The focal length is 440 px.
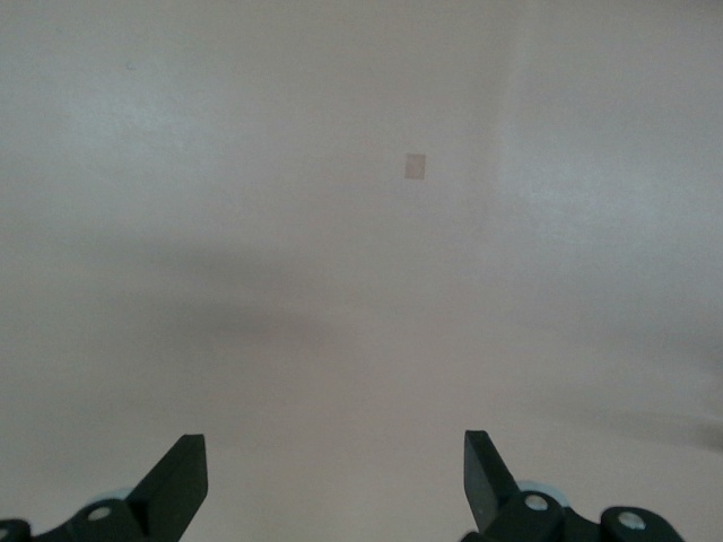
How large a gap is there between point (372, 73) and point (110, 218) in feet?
1.248

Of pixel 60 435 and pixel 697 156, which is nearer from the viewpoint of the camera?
pixel 697 156

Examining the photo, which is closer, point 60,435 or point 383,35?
point 383,35

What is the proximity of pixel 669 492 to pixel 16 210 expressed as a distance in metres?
0.934

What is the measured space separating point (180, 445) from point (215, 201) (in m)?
0.459

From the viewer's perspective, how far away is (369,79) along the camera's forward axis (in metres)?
0.523

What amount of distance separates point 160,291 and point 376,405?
321mm

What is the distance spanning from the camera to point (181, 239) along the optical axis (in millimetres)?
562

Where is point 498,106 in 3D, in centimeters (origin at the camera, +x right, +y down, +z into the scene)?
(15.9, -20.2, 51.9)

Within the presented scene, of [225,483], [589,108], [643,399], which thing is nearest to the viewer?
[589,108]

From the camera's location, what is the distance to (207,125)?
0.541 m

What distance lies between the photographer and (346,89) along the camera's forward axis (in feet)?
1.727

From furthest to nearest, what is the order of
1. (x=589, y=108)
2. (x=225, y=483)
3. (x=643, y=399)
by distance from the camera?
(x=225, y=483)
(x=643, y=399)
(x=589, y=108)

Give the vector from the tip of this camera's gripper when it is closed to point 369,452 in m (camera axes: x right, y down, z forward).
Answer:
(0.017, 0.175, 0.423)

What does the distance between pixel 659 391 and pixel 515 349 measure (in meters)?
0.191

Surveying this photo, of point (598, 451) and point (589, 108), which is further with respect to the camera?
point (598, 451)

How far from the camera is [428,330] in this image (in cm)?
56.0

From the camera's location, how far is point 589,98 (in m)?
0.512

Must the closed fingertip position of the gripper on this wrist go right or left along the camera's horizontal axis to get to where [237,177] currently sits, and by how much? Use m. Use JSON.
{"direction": "left", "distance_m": 0.149}

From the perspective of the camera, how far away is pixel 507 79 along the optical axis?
515mm

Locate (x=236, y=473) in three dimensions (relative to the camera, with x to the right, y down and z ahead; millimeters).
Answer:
(-178, 274, 602)

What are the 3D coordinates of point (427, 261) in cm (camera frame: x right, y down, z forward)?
(7.8, -1.8, 54.9)

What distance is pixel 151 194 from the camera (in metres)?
0.556

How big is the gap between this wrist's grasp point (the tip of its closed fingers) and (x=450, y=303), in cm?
40.8

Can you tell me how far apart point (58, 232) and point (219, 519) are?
1.478 ft

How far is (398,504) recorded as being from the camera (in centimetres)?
59.5

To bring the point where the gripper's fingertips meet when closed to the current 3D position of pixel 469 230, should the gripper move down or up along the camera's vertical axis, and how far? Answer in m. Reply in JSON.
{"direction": "up", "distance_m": 0.118}
